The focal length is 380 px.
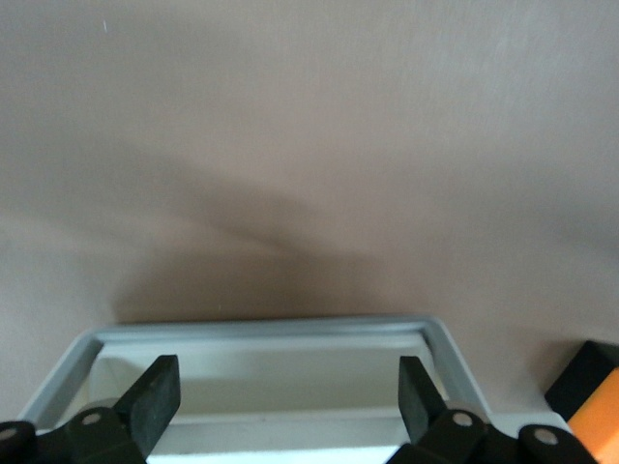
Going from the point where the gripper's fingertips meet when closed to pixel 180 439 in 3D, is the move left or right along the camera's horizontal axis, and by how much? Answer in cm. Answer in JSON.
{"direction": "left", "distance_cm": 6.1}

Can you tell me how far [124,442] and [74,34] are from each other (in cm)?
21.9

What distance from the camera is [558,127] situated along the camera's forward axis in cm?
23.3

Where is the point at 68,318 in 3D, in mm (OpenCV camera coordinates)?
(-198, 67, 302)

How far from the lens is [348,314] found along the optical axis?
0.989 ft

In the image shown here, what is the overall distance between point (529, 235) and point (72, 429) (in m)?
0.283

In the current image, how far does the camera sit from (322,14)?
0.670ft

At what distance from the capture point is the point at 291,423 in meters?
0.201

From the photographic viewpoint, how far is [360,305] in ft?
0.976

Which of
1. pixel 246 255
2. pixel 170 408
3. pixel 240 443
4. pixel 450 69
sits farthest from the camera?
pixel 246 255

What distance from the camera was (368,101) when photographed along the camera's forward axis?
0.225 metres

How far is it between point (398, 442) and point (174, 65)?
0.784 feet

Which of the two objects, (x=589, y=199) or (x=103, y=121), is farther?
(x=589, y=199)

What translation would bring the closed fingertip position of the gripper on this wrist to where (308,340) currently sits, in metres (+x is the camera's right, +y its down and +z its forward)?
(0.007, 0.018, 0.122)

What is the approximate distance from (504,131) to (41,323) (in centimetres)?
37.6

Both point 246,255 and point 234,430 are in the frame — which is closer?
point 234,430

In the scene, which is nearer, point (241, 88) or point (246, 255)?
point (241, 88)

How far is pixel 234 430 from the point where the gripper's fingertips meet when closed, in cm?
6.4

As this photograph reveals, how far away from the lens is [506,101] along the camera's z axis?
226 millimetres

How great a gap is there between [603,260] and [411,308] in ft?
0.478

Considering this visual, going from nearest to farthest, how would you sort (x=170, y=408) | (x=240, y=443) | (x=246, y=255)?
1. (x=170, y=408)
2. (x=240, y=443)
3. (x=246, y=255)

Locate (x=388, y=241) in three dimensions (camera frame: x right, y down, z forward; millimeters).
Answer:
(55, 4, 270)

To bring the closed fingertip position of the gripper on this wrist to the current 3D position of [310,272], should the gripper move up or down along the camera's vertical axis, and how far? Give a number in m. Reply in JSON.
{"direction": "up", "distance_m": 0.035}

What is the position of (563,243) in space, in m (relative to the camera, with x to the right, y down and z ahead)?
(0.183, 0.005, 0.271)

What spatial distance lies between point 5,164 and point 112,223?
0.073m

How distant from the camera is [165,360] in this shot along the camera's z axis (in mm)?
144

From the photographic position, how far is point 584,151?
240 mm
